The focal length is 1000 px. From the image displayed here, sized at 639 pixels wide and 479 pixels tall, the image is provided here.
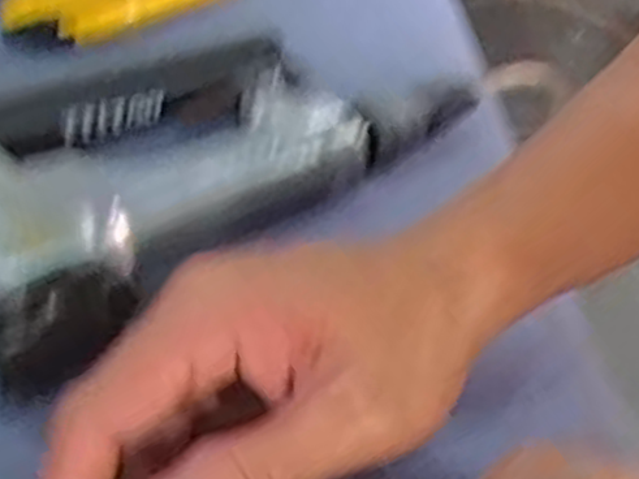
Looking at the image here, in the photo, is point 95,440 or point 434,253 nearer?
point 95,440

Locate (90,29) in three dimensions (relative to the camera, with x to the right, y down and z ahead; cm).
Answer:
(-10.9, -10.0, 47.5)

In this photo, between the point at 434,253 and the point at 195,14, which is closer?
the point at 434,253

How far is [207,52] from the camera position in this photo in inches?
17.65

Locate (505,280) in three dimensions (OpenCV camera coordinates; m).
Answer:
(0.054, 0.012, 0.286)

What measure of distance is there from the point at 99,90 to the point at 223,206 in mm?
86

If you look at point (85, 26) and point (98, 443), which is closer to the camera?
point (98, 443)

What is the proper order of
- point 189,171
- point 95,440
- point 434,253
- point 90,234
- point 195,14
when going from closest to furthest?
1. point 95,440
2. point 434,253
3. point 90,234
4. point 189,171
5. point 195,14

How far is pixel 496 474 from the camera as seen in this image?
0.841 ft

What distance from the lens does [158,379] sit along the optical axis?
0.812ft

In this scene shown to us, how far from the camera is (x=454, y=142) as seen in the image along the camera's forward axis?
457 millimetres

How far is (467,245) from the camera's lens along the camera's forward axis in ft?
0.928

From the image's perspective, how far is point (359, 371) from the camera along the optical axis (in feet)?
0.815

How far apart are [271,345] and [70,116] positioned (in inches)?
7.52

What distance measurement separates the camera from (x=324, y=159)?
0.405 meters

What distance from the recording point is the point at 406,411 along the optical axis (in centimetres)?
25.2

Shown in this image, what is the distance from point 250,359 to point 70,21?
0.272 meters

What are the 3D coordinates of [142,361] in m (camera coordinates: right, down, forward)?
(-0.043, 0.030, 0.248)

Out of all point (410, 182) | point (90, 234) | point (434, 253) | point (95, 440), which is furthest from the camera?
point (410, 182)

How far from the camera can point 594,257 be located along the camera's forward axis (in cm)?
30.3

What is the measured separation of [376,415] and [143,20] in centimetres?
30.9

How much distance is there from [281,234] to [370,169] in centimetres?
5.1
